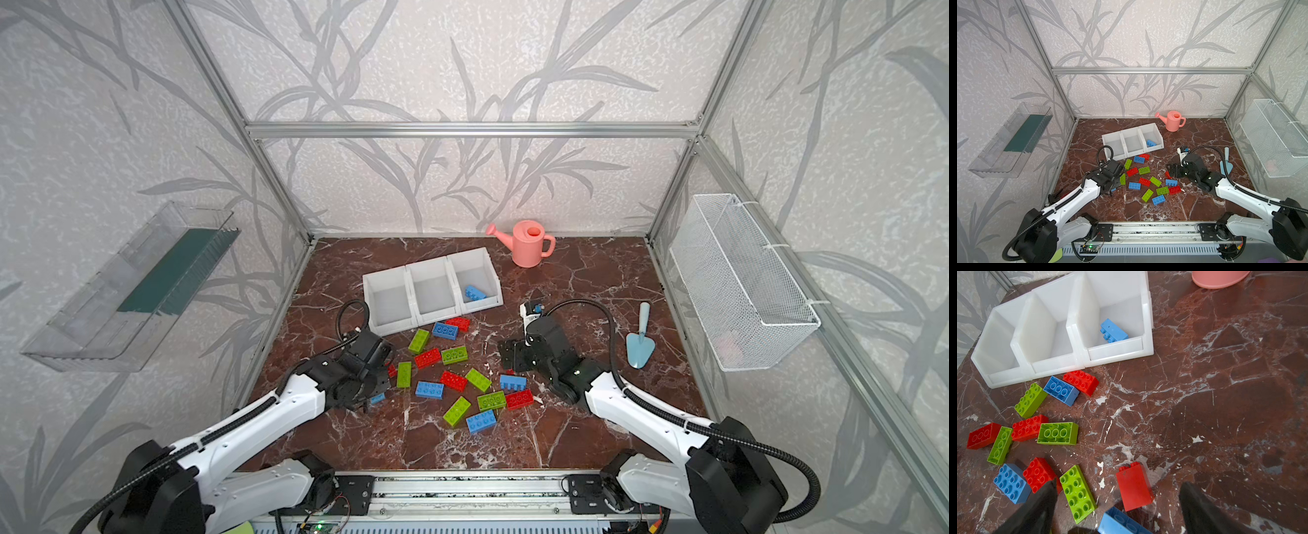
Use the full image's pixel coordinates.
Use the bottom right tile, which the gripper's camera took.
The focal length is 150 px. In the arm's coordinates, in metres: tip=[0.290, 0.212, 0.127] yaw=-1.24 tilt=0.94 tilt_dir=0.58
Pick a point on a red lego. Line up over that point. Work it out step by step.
Red lego: at (1134, 485)
Spot straight below the gripper: (1139, 482)
Gap right in the picture ≈ -0.007 m
Gap up in the picture ≈ -0.003 m
Picture right, in the arm's axes = (cos(yaw), sin(yaw)) = (cos(-1.24), sin(-1.24)) = (0.325, -0.946)
Picture up, in the arm's axes = (-sin(yaw), cos(yaw)) = (0.946, 0.325)
Move = gap right · picture right + gap up · picture up = -0.007 · (0.325, -0.946) + (-0.003) · (0.946, 0.325) = (-0.005, 0.006) m
Goal = tip + move = (0.290, 0.212) + (-0.005, 0.006) = (0.285, 0.218) m
Distance to move = √((-0.005)² + 0.006²) = 0.008 m
Lined up already (within 0.02 m)? 0.008 < 0.02, so yes
